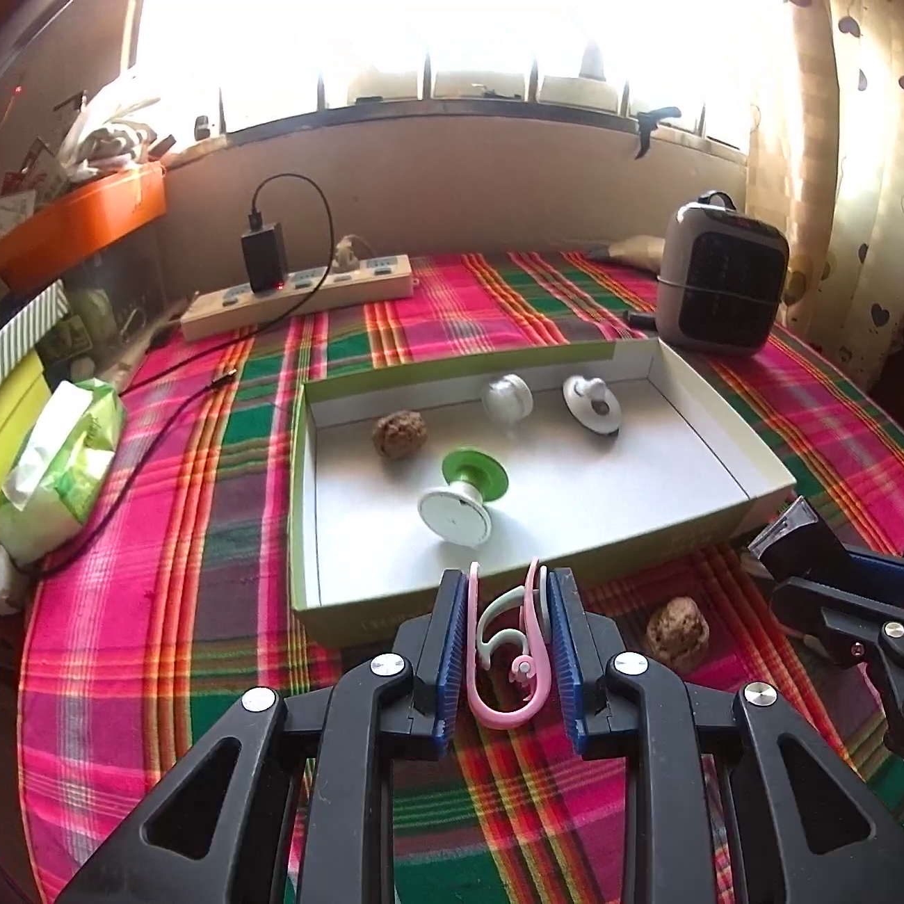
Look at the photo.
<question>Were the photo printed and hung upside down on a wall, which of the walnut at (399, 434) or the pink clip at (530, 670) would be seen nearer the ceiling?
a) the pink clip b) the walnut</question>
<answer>a)</answer>
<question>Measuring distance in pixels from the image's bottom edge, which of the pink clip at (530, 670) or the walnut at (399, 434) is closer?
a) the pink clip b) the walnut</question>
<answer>a)</answer>
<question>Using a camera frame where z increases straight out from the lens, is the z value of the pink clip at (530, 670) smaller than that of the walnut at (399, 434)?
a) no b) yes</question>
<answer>b)</answer>
